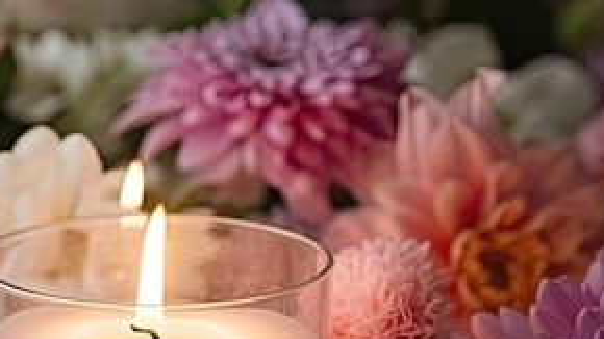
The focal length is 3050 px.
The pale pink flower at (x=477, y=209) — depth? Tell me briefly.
73.8 cm or so.
